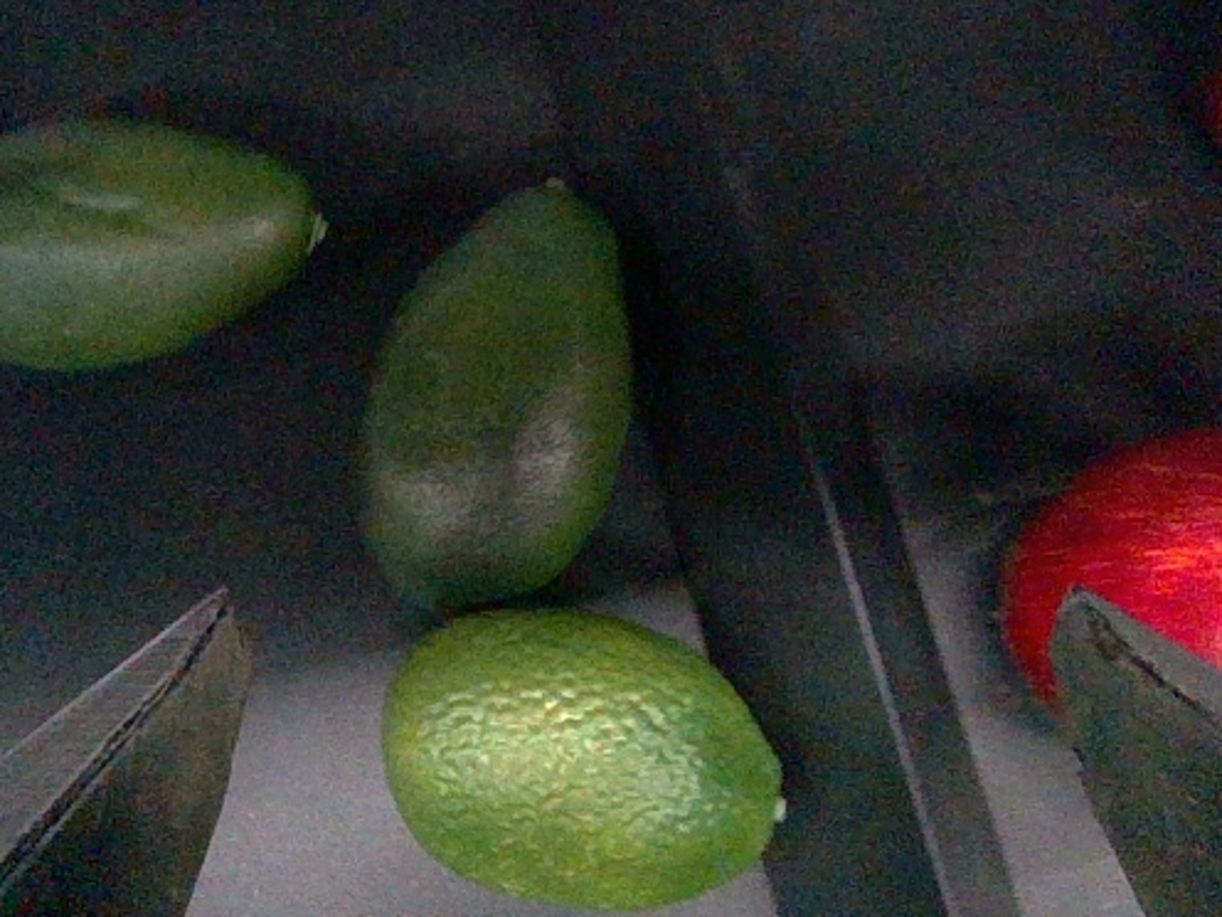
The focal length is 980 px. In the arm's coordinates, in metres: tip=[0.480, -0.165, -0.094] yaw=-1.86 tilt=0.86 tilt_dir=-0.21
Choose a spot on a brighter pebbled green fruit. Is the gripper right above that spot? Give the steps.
Brighter pebbled green fruit: pixel (585, 755)
Where the gripper would land: (625, 671)
Offset right in the picture ≈ -0.007 m
Offset up in the picture ≈ -0.015 m
Picture right, in the arm's axes = (cos(yaw), sin(yaw)) = (cos(-1.86), sin(-1.86)) = (-0.285, -0.958)
Picture up, in the arm's axes = (-sin(yaw), cos(yaw)) = (0.958, -0.285)
Move = offset right × picture right + offset up × picture up = -0.007 × (-0.285, -0.958) + (-0.015) × (0.958, -0.285) = (-0.012, 0.011) m
Goal = tip + move = (0.480, -0.165) + (-0.012, 0.011) = (0.468, -0.154) m
Length of the move = √((-0.012)² + 0.011²) = 0.016 m
Lined up (within 0.02 m)? 0.016 < 0.02, so yes
